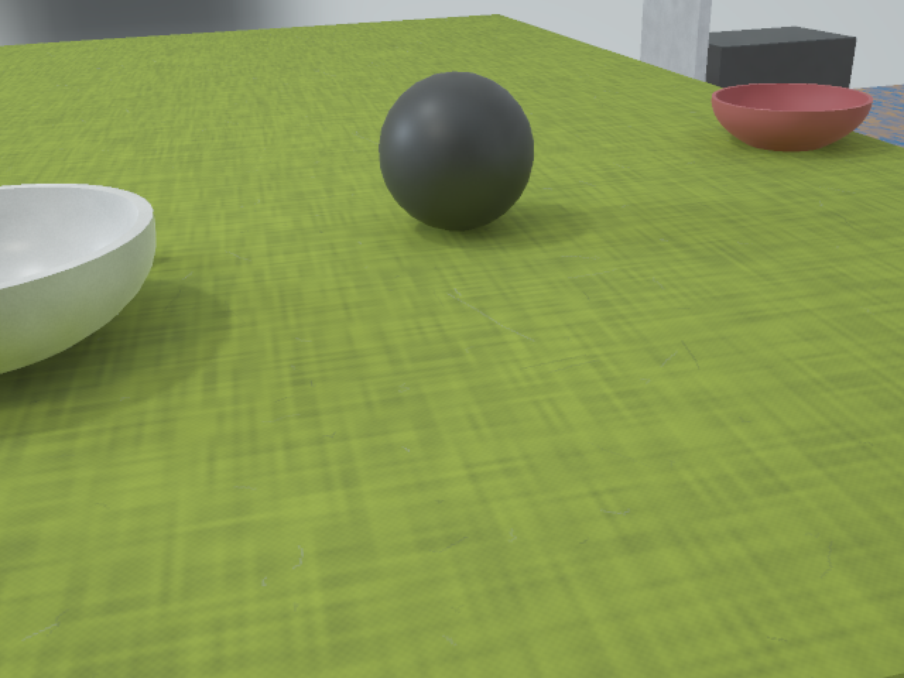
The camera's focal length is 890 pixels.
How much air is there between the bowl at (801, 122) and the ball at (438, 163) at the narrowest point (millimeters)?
154
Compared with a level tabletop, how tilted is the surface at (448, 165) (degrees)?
86
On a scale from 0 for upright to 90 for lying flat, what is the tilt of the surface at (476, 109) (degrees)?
42
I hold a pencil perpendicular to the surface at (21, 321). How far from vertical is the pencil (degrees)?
76
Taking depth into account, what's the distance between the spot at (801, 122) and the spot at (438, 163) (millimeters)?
226
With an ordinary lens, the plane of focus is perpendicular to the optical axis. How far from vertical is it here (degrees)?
26
